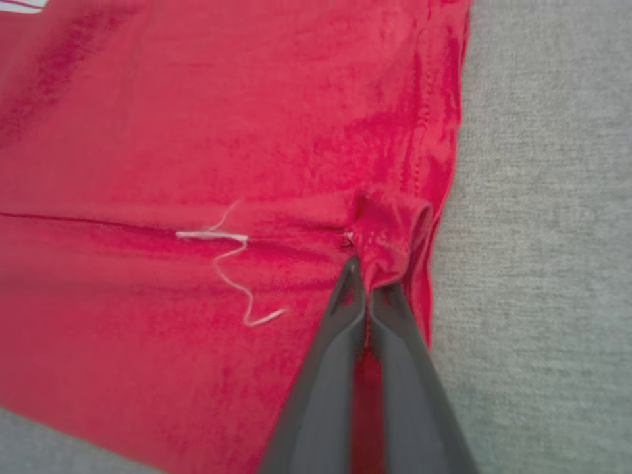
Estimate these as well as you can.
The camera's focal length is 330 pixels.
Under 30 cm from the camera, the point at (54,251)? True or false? true
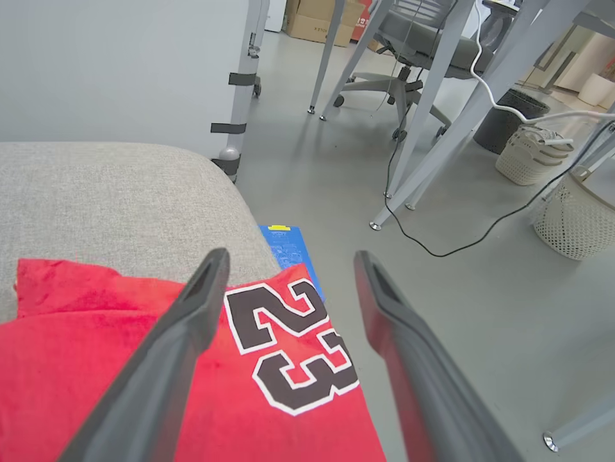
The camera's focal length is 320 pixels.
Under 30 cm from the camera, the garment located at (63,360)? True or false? true
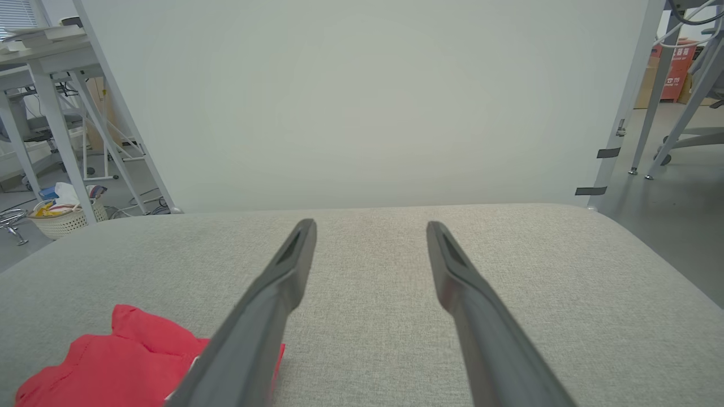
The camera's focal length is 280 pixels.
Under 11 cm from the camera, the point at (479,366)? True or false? true
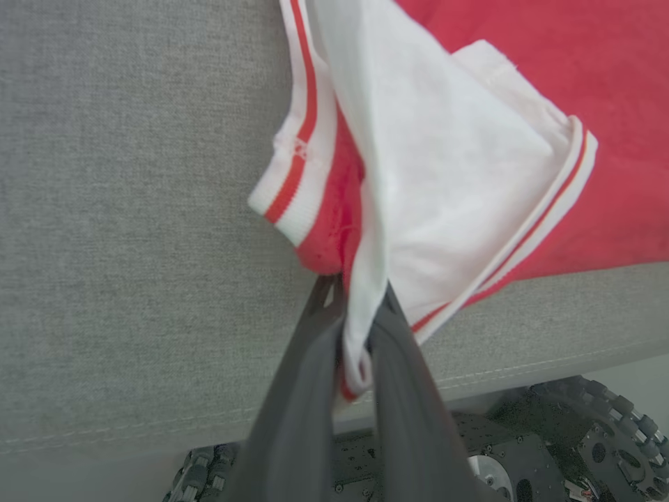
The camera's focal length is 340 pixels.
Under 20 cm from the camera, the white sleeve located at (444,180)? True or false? true
